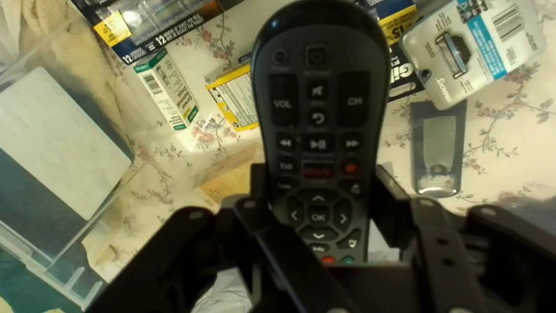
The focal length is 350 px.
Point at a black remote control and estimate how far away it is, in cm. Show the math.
Position in the image: (320, 130)
Endpoints: (260, 131), (380, 131)
Span in the image = 380 − 260 = 120 px
Physical span ≈ 4.7 cm
Depth = focal length × physical span / span in the image = 350 × 4.7 / 120 = 13.7 cm
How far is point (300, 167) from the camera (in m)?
0.14
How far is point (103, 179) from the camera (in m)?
0.41
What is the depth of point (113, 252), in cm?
77.2
